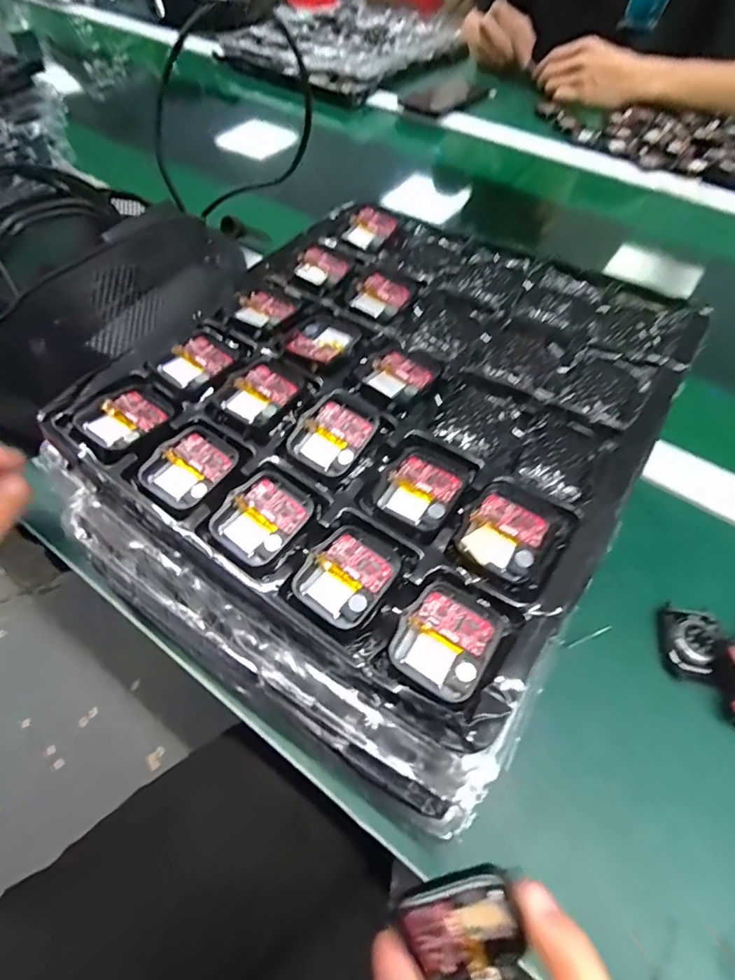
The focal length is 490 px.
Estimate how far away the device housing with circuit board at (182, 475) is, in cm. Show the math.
Edge pixels: (218, 436), (159, 502)
Actual span ≈ 4.5 cm
Span in pixels = √((218 - 159)² + (502 - 436)²) = 89 px
Distance = focal length · actual span / span in pixels = 490 · 4.5 / 89 = 24.8 cm
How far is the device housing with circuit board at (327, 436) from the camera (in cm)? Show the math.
Edge pixels: (360, 400), (310, 469)
Actual span ≈ 4.4 cm
Span in pixels = √((360 - 310)² + (469 - 400)²) = 85 px
Distance = focal length · actual span / span in pixels = 490 · 4.4 / 85 = 25.4 cm
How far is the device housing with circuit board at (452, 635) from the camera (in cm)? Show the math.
Edge pixels: (470, 598), (416, 683)
Actual span ≈ 4.2 cm
Span in pixels = √((470 - 416)² + (683 - 598)²) = 101 px
Distance = focal length · actual span / span in pixels = 490 · 4.2 / 101 = 20.4 cm
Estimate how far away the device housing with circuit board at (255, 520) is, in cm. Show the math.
Edge pixels: (290, 484), (230, 552)
Actual span ≈ 4.3 cm
Span in pixels = √((290 - 230)² + (552 - 484)²) = 91 px
Distance = focal length · actual span / span in pixels = 490 · 4.3 / 91 = 23.2 cm
